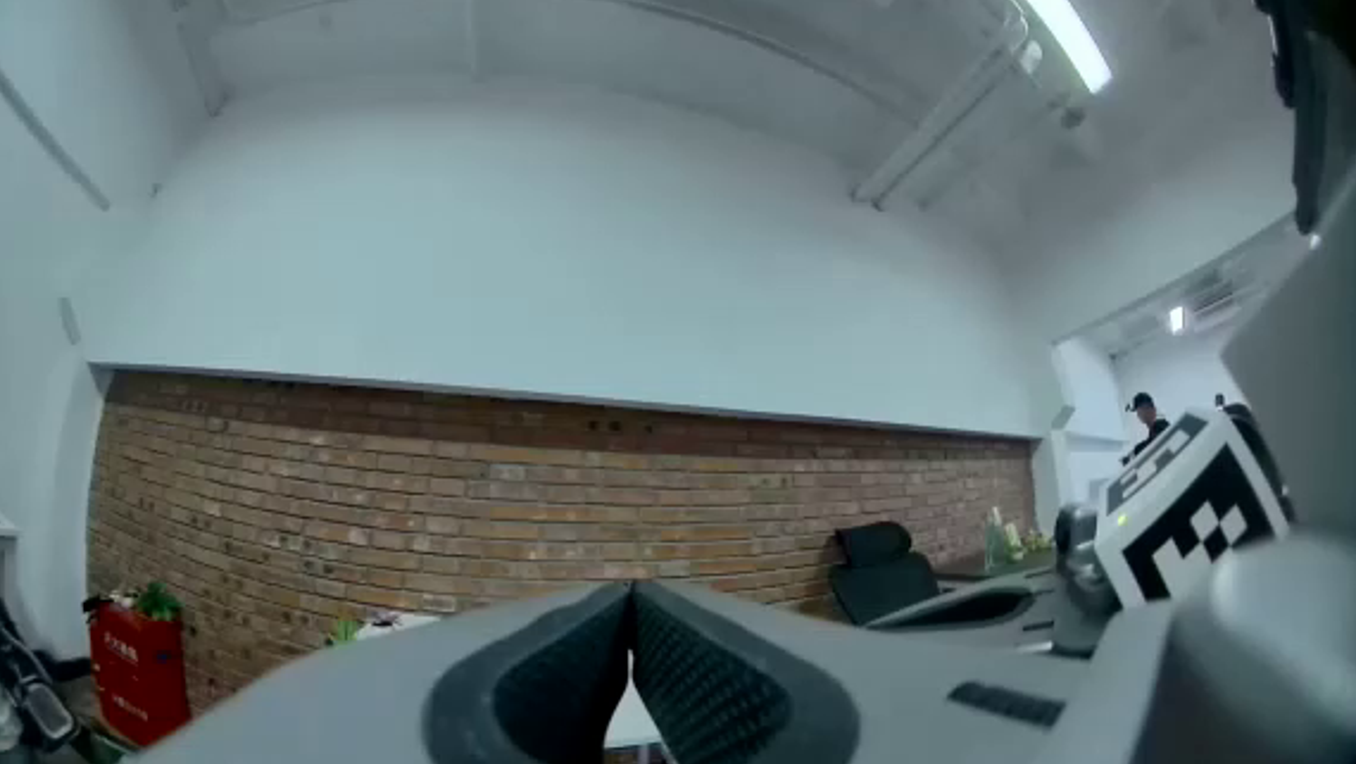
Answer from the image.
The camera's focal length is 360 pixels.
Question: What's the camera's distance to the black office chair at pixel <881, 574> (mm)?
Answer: 1071 mm

